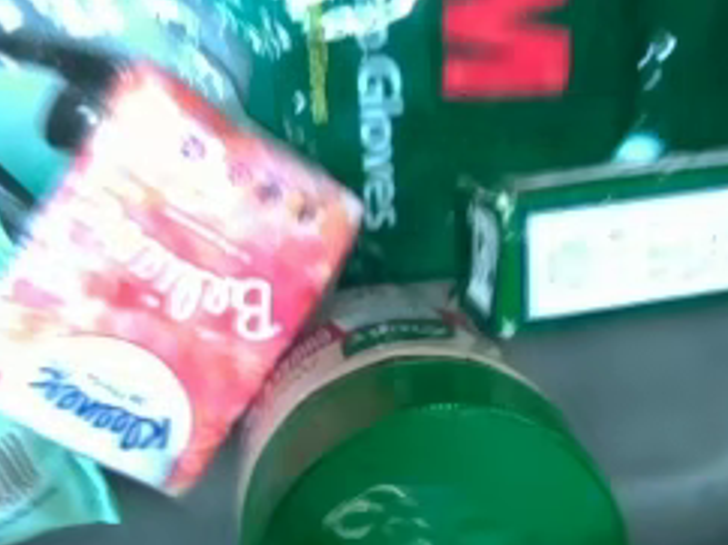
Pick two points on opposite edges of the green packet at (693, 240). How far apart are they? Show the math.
Actual size: about 3.0 cm
Edges: (680, 157), (702, 297)
Size in the image = sqrt((702 - 680)^2 + (297 - 157)^2) = 142 px
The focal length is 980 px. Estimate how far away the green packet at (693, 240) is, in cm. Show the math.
Depth = focal length * actual size / size in the image = 980 * 3.0 / 142 = 20.7 cm
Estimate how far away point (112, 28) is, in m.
0.208
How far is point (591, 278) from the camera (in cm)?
20.4
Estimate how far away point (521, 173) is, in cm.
22.6
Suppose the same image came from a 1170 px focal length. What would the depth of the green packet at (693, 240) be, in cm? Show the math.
Depth = focal length * actual size / size in the image = 1170 * 3.0 / 142 = 24.7 cm
